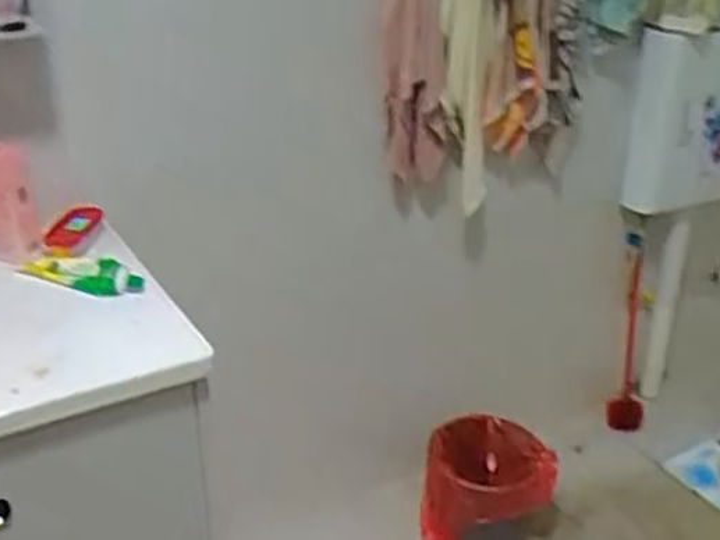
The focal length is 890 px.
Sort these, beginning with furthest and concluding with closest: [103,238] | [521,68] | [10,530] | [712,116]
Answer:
[712,116] → [521,68] → [103,238] → [10,530]

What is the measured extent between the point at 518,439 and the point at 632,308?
67.2cm

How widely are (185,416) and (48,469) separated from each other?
0.561 ft

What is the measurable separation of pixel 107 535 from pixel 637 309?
159.8 centimetres

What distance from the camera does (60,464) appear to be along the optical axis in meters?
1.073

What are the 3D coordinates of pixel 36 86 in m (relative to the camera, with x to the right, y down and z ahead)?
(-0.552, -0.314, 1.554)

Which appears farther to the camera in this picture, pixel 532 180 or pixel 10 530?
pixel 532 180

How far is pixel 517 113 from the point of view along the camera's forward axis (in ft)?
6.101

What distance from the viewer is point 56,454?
1.074 m

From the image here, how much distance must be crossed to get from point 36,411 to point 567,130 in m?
1.384

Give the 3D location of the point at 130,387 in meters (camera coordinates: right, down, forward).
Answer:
(-0.277, 0.142, 1.093)

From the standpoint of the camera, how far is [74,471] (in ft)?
3.510

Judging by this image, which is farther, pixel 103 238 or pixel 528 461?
pixel 528 461

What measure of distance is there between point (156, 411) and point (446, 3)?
827 mm

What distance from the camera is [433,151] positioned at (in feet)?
5.587

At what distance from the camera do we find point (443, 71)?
5.269 ft

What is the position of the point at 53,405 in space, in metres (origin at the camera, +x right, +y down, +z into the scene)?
(-0.363, 0.161, 1.076)

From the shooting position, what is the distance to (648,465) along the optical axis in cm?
211.7

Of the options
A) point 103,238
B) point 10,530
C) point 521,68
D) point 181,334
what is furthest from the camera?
point 521,68

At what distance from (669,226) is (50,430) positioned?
139.8 centimetres

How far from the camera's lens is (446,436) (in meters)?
1.857

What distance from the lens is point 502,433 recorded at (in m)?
1.823
